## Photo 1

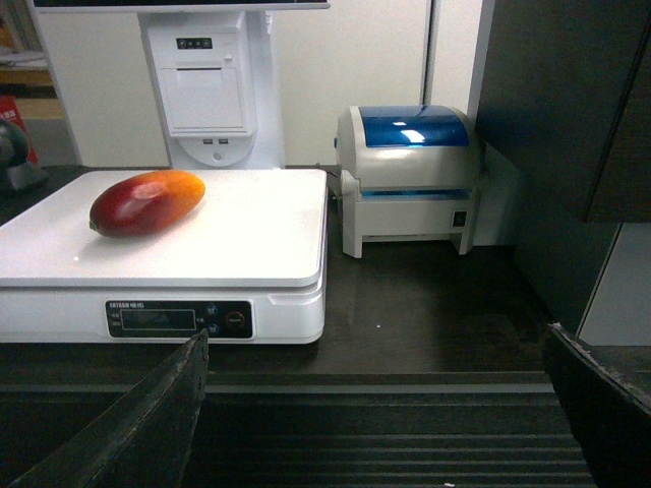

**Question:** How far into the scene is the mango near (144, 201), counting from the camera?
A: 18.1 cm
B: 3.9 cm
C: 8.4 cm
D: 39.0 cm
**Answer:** D

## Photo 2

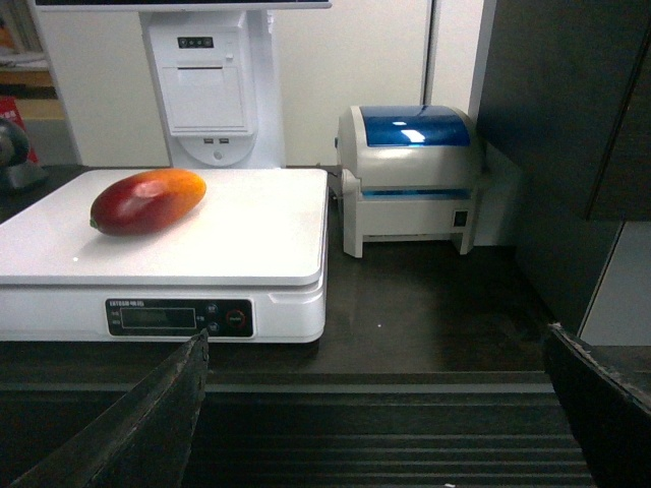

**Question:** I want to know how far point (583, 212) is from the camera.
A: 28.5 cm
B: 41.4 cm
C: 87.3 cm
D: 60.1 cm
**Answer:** A

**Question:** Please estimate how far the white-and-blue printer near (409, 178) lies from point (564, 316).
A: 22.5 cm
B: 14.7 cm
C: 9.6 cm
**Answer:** A

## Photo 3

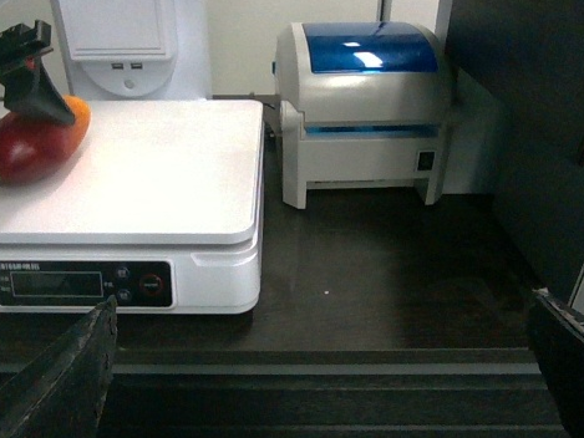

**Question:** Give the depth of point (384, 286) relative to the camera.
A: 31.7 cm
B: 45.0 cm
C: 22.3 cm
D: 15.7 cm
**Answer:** B

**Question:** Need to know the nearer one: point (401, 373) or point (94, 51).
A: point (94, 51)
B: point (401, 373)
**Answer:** B

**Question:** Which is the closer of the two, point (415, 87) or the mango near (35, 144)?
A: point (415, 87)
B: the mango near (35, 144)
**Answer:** B

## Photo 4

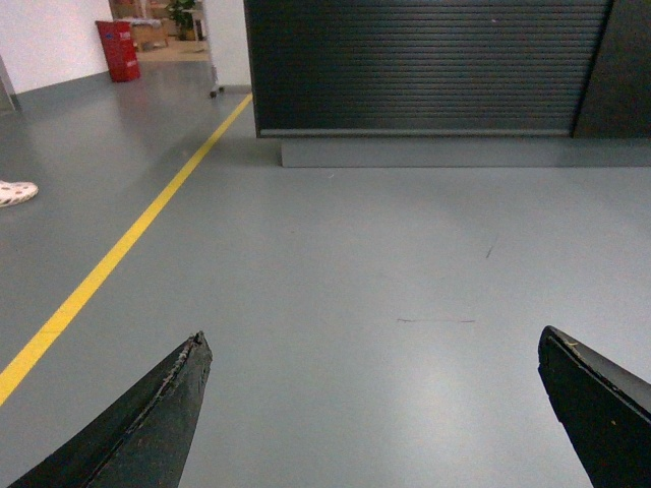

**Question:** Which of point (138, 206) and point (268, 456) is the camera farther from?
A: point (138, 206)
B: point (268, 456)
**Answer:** A

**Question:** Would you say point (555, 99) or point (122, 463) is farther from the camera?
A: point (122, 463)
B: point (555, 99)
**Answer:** B

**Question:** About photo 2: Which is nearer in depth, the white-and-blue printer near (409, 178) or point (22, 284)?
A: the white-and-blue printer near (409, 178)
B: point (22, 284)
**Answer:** B

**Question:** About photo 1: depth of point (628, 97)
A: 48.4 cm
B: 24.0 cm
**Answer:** B

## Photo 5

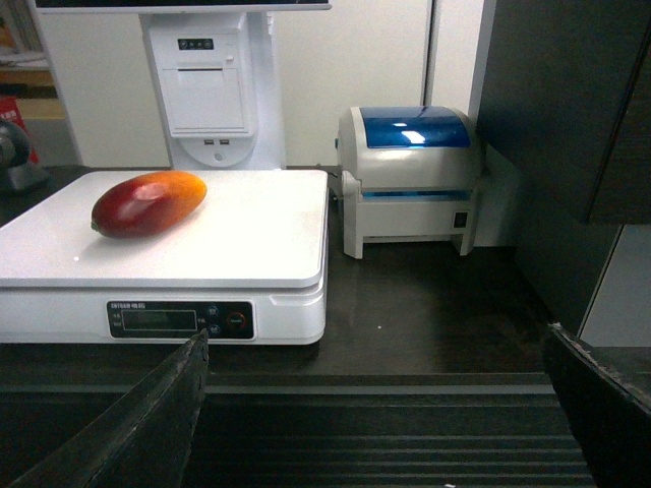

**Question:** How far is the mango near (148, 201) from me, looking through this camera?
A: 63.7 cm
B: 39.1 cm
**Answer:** B

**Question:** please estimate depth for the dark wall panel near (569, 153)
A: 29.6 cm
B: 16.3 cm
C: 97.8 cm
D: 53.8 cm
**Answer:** A

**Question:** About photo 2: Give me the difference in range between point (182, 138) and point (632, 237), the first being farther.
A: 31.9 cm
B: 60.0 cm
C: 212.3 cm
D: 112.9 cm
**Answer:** A

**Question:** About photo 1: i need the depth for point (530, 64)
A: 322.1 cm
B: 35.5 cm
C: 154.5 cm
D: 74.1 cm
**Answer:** B

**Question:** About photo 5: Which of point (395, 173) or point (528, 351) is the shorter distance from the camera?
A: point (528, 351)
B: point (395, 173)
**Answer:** A

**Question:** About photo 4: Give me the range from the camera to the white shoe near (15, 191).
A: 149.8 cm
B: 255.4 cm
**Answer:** A

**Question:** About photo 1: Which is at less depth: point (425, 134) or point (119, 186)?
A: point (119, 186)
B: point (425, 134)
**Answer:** A

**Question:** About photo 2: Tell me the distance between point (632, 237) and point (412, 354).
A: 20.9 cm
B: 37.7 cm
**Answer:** A

